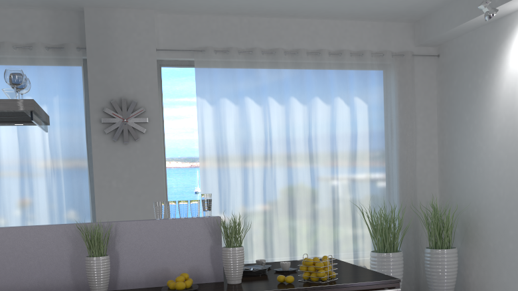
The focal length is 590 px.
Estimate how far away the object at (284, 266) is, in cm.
440.0
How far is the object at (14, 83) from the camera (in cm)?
387.7
